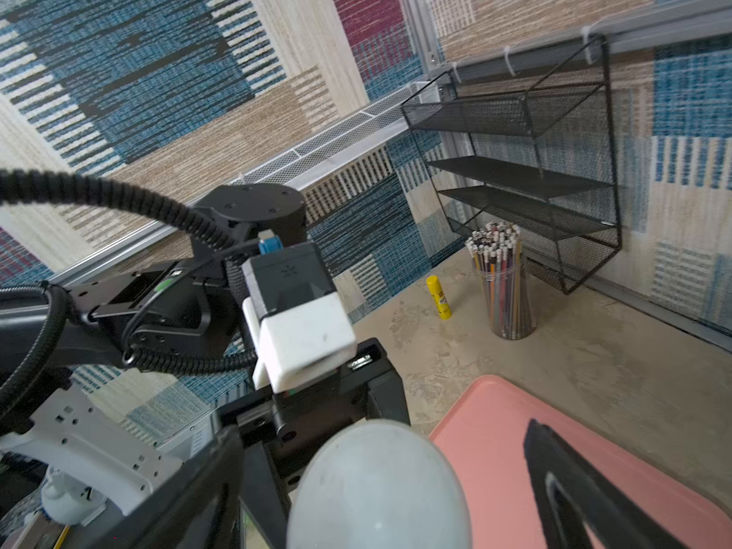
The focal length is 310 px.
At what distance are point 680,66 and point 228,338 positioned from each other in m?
0.53

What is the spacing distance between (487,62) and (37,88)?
709 millimetres

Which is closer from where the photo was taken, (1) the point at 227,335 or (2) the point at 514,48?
(1) the point at 227,335

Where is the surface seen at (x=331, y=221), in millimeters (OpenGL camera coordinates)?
(-81, 118, -739)

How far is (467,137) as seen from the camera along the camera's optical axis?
27.18 inches

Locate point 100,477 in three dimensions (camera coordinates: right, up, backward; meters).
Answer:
(-0.315, -0.226, -0.392)

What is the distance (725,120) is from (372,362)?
0.46 meters

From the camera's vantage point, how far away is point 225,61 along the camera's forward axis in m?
0.57

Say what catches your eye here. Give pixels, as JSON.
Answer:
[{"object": "clear cup", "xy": [514, 304]}]

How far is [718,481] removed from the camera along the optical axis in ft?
1.00

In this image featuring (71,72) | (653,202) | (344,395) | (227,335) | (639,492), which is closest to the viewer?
(344,395)

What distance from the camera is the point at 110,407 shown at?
2.376 ft

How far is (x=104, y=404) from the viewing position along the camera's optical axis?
718 millimetres

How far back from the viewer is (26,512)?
67.9 centimetres

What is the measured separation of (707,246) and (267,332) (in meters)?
0.56

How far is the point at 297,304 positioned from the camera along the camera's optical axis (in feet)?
0.40

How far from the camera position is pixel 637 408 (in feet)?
1.25

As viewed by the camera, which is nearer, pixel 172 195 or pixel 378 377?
pixel 378 377
